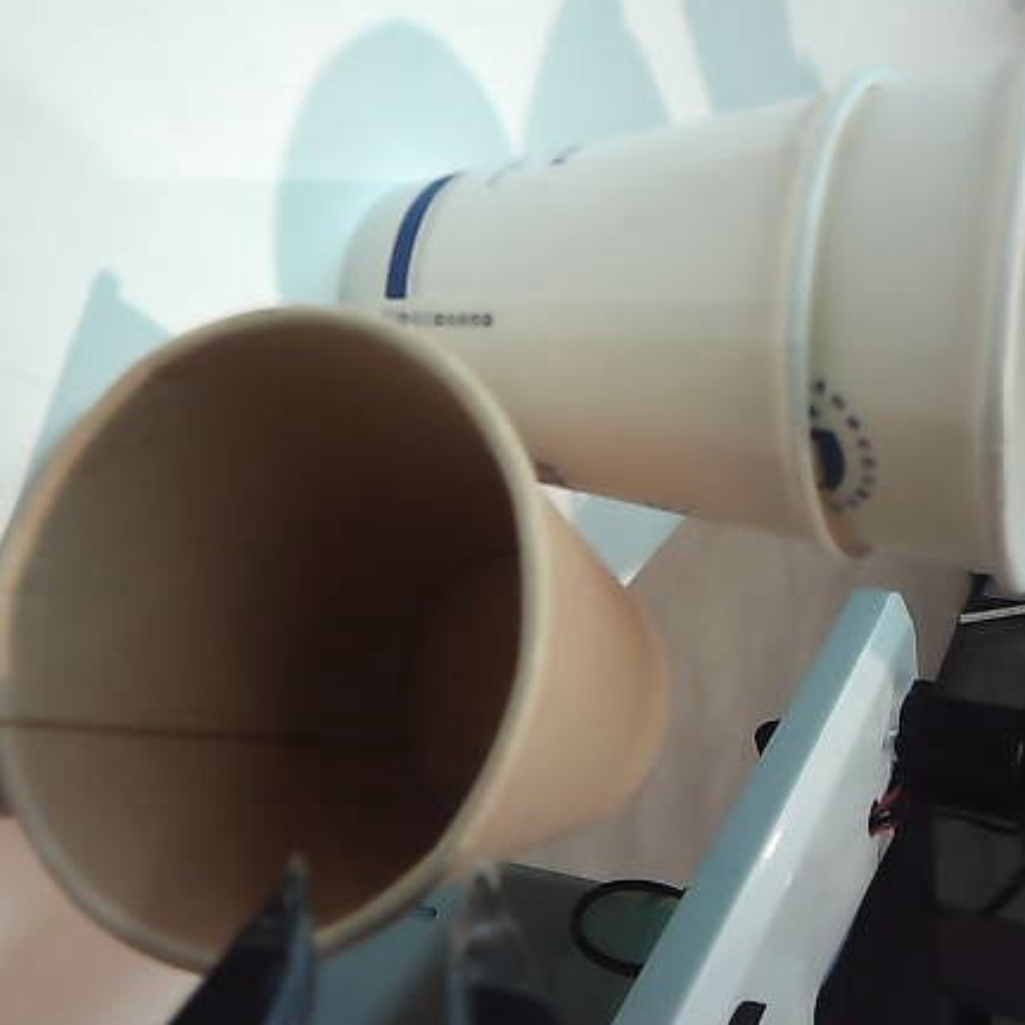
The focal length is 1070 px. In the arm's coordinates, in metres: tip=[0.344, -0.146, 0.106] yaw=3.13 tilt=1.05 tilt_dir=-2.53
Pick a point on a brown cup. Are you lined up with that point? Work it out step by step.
Brown cup: at (283, 651)
Going straight down, the gripper lands at: (30, 804)
Error right in the image ≈ 0.052 m
Error up in the image ≈ 0.012 m
Image right, in the arm's axes = (cos(yaw), sin(yaw)) = (cos(3.13), sin(3.13)) = (-1.000, 0.012)
Image up, in the arm's axes = (-sin(yaw), cos(yaw)) = (-0.012, -1.000)
Move = error right × image right + error up × image up = 0.052 × (-1.000, 0.012) + 0.012 × (-0.012, -1.000) = (-0.052, -0.011) m
Target = tip + move = (0.344, -0.146) + (-0.052, -0.011) = (0.292, -0.157) m
Distance to move = √((-0.052)² + (-0.011)²) = 0.053 m
Lined up (within 0.02 m)? 0.053 ≥ 0.02, so no
